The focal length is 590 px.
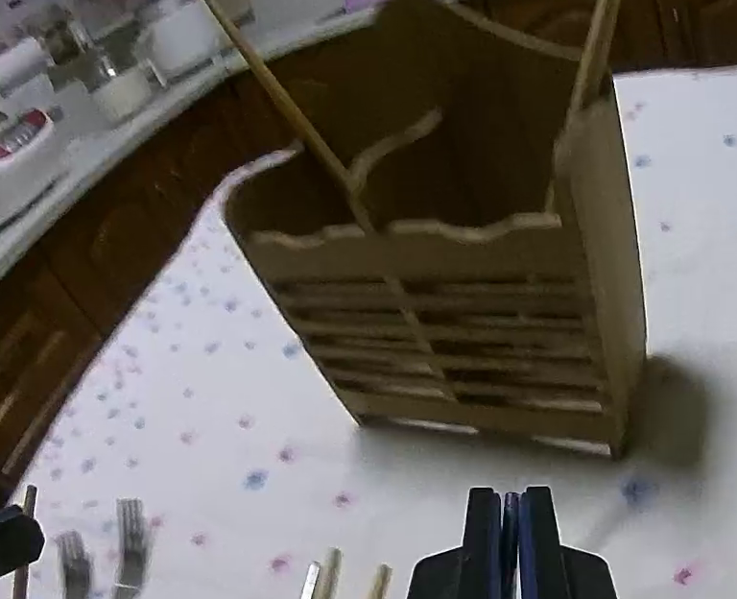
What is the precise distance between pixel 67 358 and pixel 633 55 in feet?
4.226

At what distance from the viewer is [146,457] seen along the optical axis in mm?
358

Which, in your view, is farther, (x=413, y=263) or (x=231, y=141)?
(x=231, y=141)

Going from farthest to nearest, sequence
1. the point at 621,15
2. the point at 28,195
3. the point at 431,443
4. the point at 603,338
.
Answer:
the point at 28,195 → the point at 621,15 → the point at 431,443 → the point at 603,338

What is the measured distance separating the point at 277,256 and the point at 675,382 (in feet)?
0.590

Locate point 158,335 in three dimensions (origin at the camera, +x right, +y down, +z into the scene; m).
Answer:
(-0.178, 0.027, 0.477)

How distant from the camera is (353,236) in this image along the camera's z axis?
0.207 m

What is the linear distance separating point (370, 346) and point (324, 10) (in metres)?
1.657

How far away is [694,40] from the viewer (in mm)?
991

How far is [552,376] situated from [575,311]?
0.037 m

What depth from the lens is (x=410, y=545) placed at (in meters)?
0.231

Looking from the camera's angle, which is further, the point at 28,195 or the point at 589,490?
the point at 28,195

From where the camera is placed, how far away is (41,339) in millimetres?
1011

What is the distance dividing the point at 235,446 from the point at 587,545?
20.6cm

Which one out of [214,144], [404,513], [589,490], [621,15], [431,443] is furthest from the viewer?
[214,144]

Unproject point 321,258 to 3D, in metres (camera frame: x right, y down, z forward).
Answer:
(-0.018, -0.015, 0.224)

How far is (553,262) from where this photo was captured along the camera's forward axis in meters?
0.173

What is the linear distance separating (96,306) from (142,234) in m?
0.198

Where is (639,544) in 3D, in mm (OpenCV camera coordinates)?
(97, 91, 187)

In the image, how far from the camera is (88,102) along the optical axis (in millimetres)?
1632

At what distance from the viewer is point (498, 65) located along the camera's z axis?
0.671ft

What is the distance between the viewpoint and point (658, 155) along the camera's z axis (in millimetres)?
384

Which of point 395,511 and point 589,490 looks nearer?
point 589,490
